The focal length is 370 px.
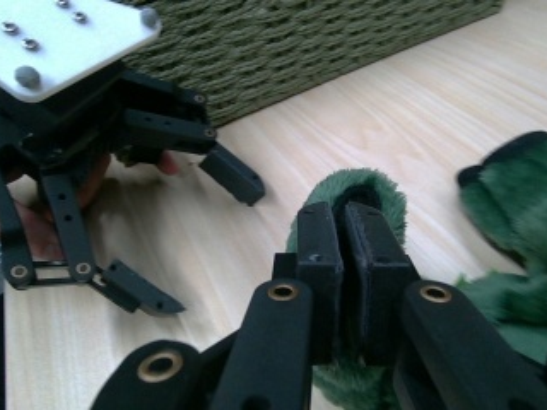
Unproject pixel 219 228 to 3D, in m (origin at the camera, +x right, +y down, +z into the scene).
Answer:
(-0.032, 0.014, 0.231)

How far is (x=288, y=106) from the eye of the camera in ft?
0.99

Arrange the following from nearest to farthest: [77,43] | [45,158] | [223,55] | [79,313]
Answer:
[77,43] → [45,158] → [79,313] → [223,55]

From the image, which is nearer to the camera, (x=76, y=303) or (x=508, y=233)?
(x=508, y=233)

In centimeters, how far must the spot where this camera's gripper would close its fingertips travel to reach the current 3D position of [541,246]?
9.5

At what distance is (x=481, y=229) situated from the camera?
0.636ft

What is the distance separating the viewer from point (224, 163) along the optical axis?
0.22 m

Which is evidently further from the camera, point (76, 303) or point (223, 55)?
point (223, 55)

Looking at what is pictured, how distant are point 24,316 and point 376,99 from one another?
0.27 metres

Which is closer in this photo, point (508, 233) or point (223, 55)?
point (508, 233)

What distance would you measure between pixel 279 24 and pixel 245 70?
0.132 ft

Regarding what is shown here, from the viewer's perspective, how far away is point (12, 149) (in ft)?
0.56

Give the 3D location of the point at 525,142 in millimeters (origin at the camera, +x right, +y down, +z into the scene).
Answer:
(125, -31, 175)

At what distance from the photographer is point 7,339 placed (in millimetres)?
208

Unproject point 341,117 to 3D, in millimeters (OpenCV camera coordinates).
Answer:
(52, -67, 280)

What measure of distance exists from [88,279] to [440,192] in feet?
0.63

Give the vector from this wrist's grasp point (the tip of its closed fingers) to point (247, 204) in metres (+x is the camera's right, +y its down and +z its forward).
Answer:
(-0.033, -0.007, 0.123)

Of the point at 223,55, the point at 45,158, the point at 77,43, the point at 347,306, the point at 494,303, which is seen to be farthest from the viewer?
the point at 223,55

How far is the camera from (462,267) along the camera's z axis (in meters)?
0.18

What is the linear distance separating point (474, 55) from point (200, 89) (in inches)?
9.05

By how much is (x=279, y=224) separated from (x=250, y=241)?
0.02 meters

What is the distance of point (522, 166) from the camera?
6.63 inches

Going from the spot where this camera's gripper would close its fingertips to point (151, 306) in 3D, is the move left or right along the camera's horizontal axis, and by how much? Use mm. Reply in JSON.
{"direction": "left", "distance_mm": 75}

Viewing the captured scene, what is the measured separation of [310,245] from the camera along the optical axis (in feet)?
0.27

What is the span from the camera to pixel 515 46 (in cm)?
30.2

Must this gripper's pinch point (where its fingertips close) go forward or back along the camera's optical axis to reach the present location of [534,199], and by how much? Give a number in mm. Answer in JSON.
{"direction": "forward", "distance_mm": 45}

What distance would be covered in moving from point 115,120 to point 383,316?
174 mm
